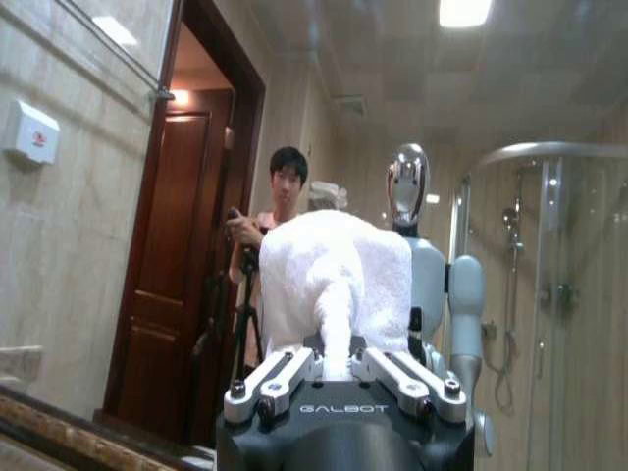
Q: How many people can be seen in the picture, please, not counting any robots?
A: There is one person.
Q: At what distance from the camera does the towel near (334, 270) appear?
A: It's about 19 centimeters away.
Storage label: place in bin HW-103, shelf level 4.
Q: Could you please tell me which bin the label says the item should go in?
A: The label says it should go in bin HW-103.
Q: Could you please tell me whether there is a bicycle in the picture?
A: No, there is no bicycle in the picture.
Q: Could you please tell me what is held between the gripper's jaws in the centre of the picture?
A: It is a white towel.
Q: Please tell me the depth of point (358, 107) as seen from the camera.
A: I'd say 243 centimeters.
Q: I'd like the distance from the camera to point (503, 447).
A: Its depth is about 198 centimeters.
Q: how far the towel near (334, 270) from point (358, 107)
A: I get 239 centimeters.
